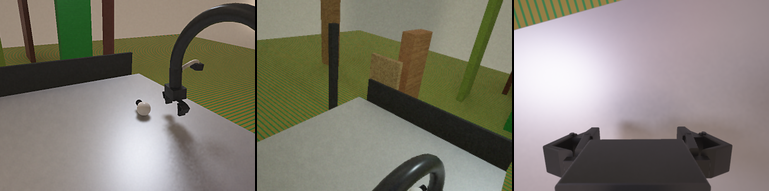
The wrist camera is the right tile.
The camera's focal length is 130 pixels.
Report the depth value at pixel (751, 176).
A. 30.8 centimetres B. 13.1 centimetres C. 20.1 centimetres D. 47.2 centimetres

C.

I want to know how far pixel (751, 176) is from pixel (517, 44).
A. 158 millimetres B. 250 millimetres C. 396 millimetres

C.

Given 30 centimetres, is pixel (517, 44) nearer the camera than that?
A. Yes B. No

A.

